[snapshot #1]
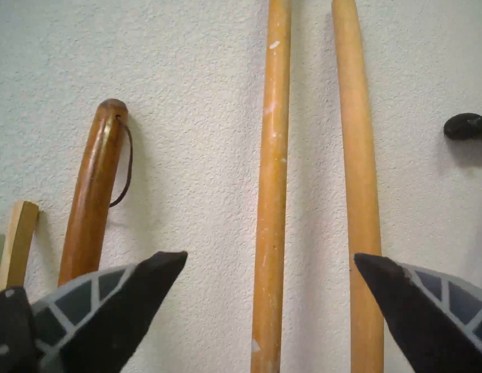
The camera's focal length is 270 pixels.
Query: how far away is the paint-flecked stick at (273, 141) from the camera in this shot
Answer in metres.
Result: 0.227 metres
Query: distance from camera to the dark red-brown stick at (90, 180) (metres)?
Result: 0.231 metres
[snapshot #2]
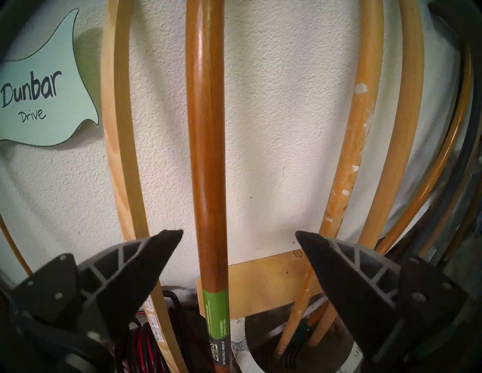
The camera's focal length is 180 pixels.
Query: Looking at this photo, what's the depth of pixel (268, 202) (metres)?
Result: 0.385 metres
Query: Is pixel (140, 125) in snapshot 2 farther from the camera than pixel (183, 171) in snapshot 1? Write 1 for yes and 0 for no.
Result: 0
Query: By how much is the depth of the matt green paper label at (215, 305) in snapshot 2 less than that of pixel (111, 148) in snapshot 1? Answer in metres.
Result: 0.055 metres
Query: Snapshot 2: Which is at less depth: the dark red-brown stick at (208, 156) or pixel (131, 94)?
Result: the dark red-brown stick at (208, 156)
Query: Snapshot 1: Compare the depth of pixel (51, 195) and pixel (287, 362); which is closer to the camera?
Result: pixel (51, 195)
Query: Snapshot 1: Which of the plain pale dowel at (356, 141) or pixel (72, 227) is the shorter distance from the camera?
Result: pixel (72, 227)
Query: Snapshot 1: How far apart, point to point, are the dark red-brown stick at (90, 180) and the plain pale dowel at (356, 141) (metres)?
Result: 0.243 metres
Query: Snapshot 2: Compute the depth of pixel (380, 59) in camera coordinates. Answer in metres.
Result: 0.141 metres
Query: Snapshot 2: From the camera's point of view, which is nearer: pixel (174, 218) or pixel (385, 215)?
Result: pixel (385, 215)
